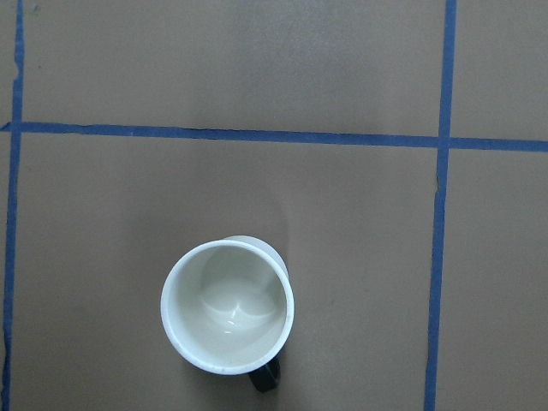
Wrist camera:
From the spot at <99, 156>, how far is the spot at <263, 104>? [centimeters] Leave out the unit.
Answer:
15
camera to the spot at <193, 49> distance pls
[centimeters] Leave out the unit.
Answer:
35
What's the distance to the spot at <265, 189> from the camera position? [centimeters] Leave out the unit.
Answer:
35
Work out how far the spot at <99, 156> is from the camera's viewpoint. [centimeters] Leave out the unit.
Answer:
36
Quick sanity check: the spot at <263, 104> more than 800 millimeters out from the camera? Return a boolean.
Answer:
false
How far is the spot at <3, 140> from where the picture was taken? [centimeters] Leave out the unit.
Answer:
36
